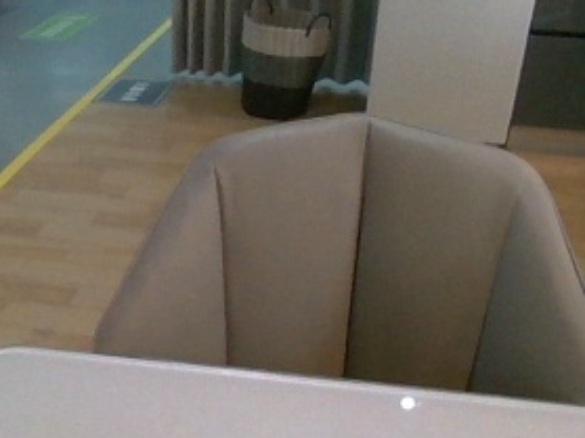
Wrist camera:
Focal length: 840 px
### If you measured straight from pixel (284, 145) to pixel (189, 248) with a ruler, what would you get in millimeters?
Approx. 131 mm

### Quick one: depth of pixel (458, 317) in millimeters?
Approx. 811 mm

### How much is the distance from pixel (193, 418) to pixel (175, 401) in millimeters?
Approx. 29 mm

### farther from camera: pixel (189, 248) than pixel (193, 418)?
Yes

